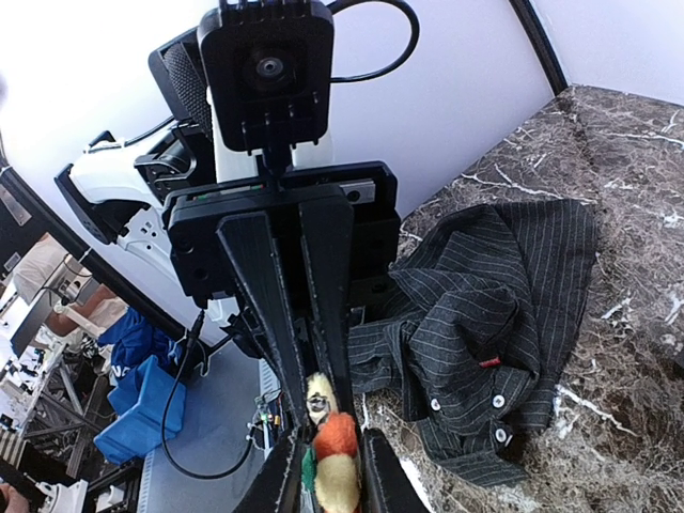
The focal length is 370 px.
**Does the point at (264, 386) lie farther from the camera than the point at (409, 301)? Reply YES or NO.**
YES

**Measure the point at (409, 301) to the point at (379, 419), straight line. Reply in plain English.**
About 149mm, straight-line.

**Which object lies further away from the lens, the point at (587, 146) or the point at (607, 271)? Reply in plain English.**
I'd go with the point at (587, 146).

